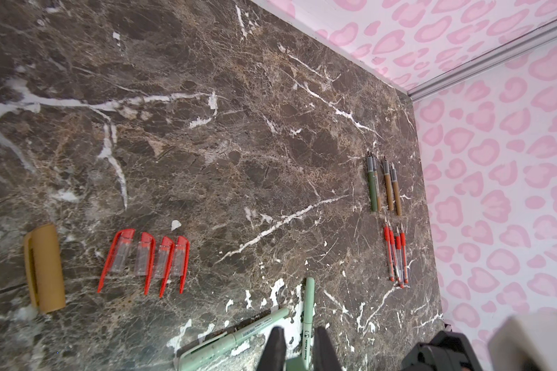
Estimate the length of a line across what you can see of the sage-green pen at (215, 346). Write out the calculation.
True span ≈ 13.3 cm
Edge pixels: (175, 368), (287, 308)
Apparent span = √((287 − 175)² + (368 − 308)²) = 127 px
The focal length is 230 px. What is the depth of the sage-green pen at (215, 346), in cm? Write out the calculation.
Depth = focal length × true span / apparent span = 230 × 13.3 / 127 = 24.1 cm
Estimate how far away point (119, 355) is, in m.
0.195
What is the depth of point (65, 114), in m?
0.189
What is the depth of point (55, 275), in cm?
16.8
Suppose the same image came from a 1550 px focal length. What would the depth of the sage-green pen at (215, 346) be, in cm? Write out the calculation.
Depth = focal length × true span / apparent span = 1550 × 13.3 / 127 = 162.3 cm
